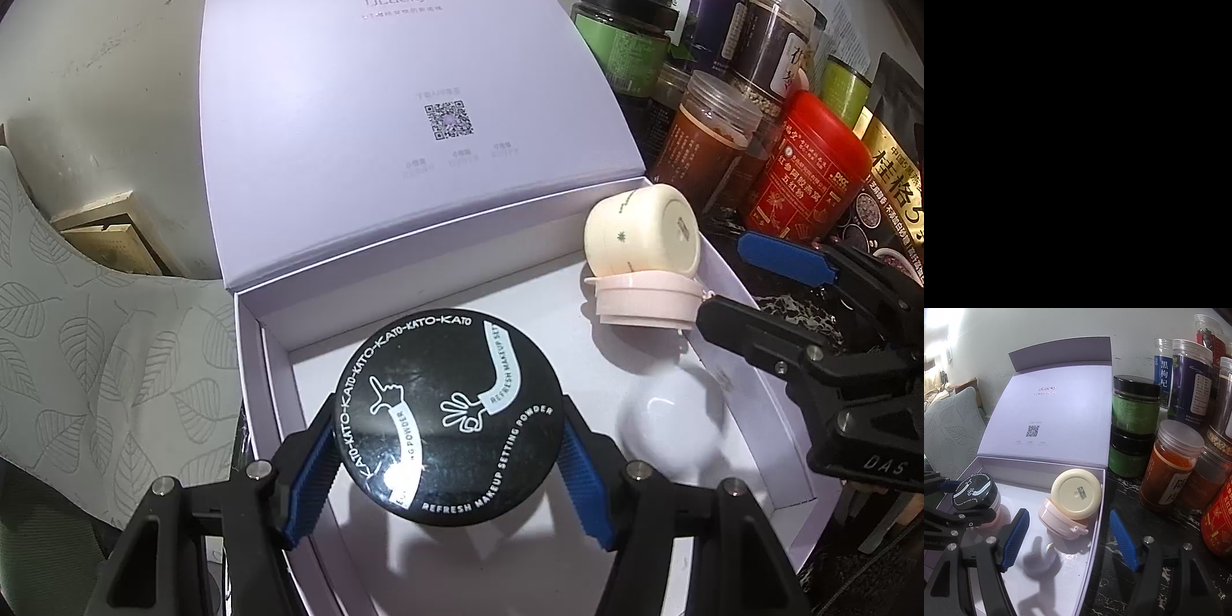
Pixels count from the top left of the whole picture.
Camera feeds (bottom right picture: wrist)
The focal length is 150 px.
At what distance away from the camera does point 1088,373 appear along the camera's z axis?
234mm

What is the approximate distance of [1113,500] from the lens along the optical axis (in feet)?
0.70

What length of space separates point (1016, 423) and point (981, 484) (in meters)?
0.12

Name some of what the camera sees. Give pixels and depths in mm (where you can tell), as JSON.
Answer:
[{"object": "tall purple-labelled jar", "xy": [1190, 381]}, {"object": "dark marbled counter", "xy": [1108, 560], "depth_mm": 143}, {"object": "pale wall", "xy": [1046, 326]}, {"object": "black lid", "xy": [1137, 386], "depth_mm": 153}, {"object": "grey leaf-print cushion", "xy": [950, 431], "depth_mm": 539}]

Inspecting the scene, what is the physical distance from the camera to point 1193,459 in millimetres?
126

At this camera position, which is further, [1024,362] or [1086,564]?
[1024,362]

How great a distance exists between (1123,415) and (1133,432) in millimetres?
28

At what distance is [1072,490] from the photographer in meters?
0.14

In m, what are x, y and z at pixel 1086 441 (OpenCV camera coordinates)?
(0.012, -0.027, 0.190)

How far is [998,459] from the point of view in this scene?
0.21 meters

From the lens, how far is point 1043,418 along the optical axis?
0.21 meters

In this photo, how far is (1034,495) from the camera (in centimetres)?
22.1

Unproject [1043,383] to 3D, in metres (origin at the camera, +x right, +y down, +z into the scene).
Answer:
(-0.063, -0.152, 0.245)

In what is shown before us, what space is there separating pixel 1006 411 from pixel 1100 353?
21.6 cm

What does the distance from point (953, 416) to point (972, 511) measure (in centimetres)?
77.1

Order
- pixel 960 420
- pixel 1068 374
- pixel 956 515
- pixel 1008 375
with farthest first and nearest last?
pixel 960 420
pixel 1008 375
pixel 1068 374
pixel 956 515

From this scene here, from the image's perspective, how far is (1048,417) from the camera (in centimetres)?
21.2

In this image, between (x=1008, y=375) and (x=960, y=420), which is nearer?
(x=1008, y=375)
